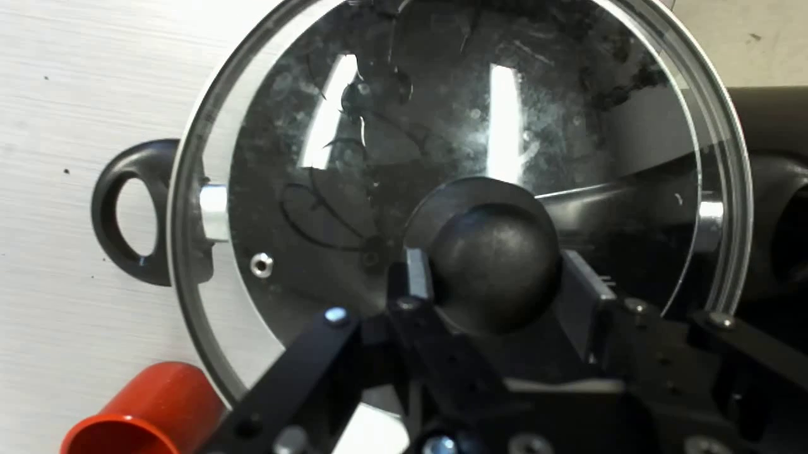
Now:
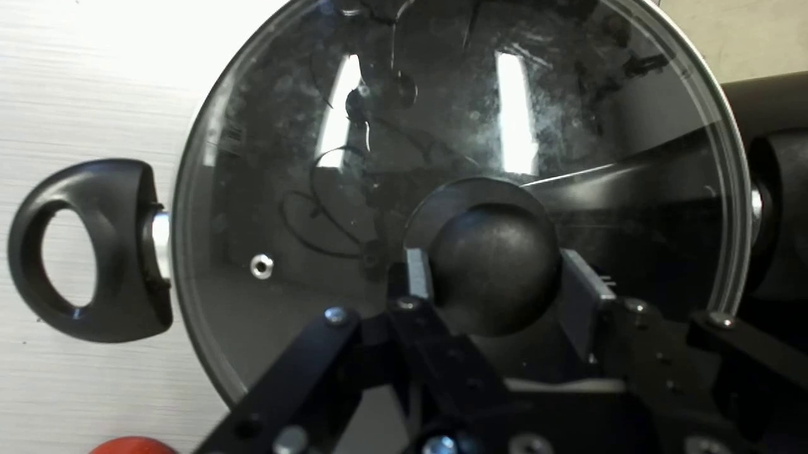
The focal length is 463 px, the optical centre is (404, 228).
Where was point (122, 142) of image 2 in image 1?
[176, 114]
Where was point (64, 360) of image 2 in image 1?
[124, 294]
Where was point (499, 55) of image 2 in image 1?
[495, 71]
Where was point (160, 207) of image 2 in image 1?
[207, 180]
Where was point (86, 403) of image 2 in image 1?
[140, 331]
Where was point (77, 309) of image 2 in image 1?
[142, 258]
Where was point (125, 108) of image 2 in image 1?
[179, 84]
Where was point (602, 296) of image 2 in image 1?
on the gripper
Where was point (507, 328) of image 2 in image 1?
moved
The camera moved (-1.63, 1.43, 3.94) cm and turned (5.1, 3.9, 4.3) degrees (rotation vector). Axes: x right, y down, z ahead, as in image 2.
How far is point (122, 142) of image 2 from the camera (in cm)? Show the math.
Match in image 1: (176, 114)
Lens distortion: small
Without the rotation = (176, 114) rotated by (-5.1, -3.9, -4.3) degrees = (133, 172)
Disparity in y = 172 − 142 = 30 px
Pixels from centre = 172 − 228 = -56 px
Depth = (focal length × move down − pixels from centre × move ahead) / disparity = (463 × 1.43 − (-56) × 3.94) / 30 = (662.09 − (-220.64)) / 30 = 882.73 / 30 = 29.4 cm
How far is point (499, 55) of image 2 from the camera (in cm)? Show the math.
Match in image 1: (495, 71)
Lens distortion: small
Without the rotation = (495, 71) rotated by (-5.1, -3.9, -4.3) degrees = (451, 112)
Disparity in y = 112 − 55 = 57 px
Pixels from centre = 112 − 228 = -116 px
Depth = (focal length × move down − pixels from centre × move ahead) / disparity = (463 × 1.43 − (-116) × 3.94) / 57 = (662.09 − (-457.04)) / 57 = 1119.13 / 57 = 19.6 cm
